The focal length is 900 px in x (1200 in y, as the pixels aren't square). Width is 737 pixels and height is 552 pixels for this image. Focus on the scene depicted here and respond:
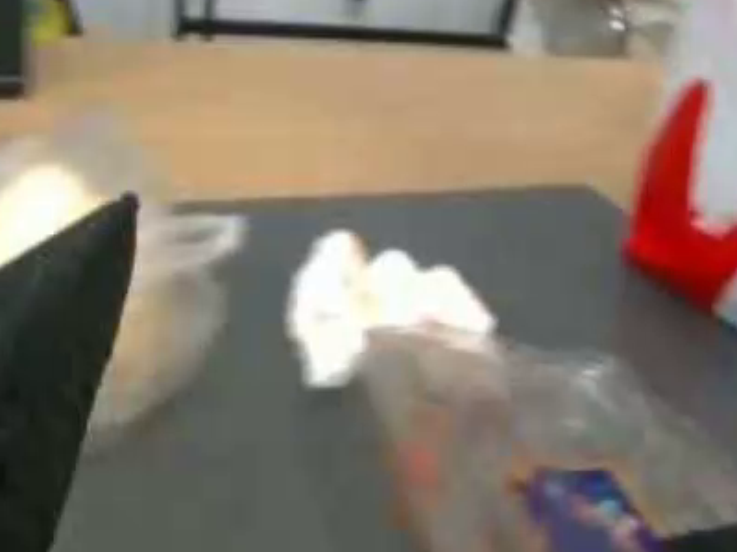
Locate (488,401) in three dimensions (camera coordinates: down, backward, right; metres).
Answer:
(0.032, -0.305, 0.042)

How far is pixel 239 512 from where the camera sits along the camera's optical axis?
27.8 centimetres

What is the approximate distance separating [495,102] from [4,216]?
46.1cm

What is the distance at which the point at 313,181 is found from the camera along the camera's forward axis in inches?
19.64

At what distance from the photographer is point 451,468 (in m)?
0.279

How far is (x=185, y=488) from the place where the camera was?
28.3 centimetres

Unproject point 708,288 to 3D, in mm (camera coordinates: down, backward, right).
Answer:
(4, -428, 166)

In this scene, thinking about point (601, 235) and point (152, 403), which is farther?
point (601, 235)

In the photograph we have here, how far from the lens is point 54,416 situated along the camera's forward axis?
0.105 meters

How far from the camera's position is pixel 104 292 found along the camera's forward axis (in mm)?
118

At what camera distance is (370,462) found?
0.304 metres

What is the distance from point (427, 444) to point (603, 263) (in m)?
0.211

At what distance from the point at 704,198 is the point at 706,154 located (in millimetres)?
16

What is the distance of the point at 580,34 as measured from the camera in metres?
2.012

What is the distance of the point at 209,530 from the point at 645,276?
0.276 m

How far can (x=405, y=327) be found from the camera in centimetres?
34.3

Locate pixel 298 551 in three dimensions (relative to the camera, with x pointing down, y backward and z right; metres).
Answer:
(0.061, -0.268, -0.020)

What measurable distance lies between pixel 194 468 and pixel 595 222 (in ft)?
0.960

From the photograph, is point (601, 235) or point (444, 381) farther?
point (601, 235)

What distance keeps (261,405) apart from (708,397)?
186 mm
